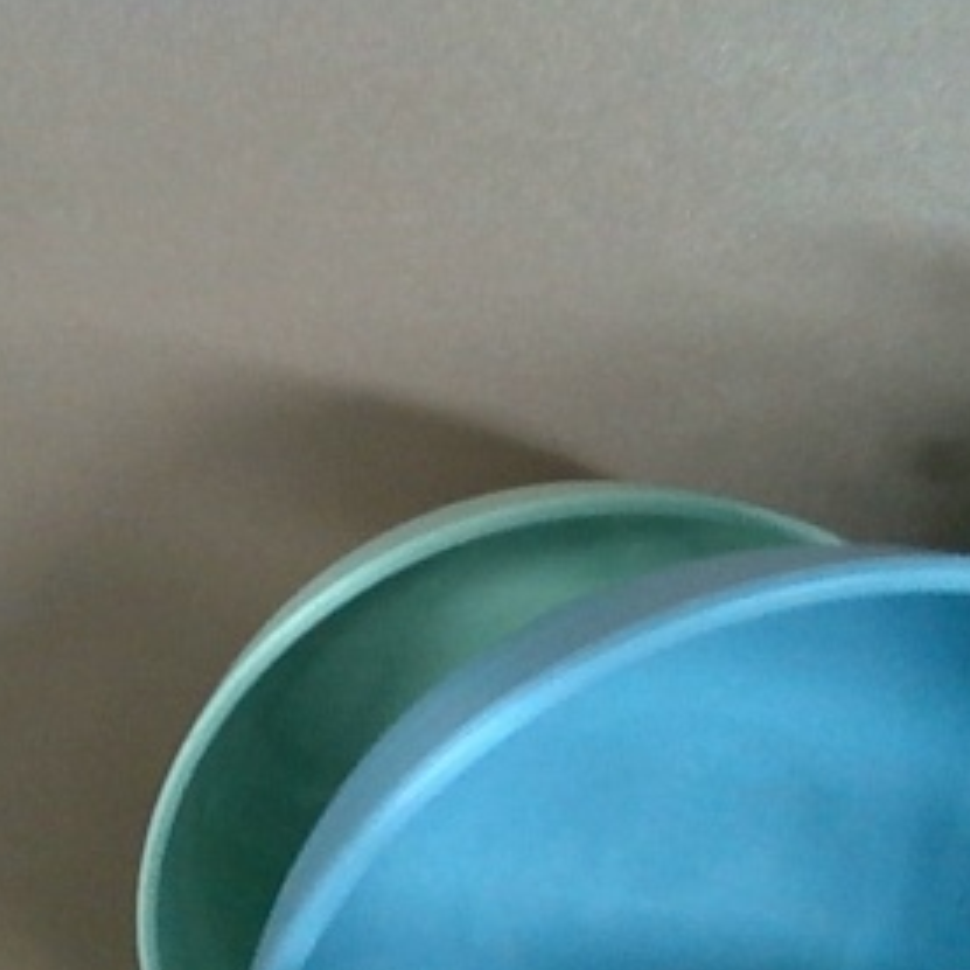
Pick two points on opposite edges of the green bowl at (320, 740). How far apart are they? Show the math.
Real size ≈ 9.6 cm
Opposite edges: (138, 909), (663, 490)
Size in the image = √((663 − 138)² + (909 − 490)²) = 672 px
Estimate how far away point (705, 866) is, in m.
0.19
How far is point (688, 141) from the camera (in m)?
0.21
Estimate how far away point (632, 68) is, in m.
0.21
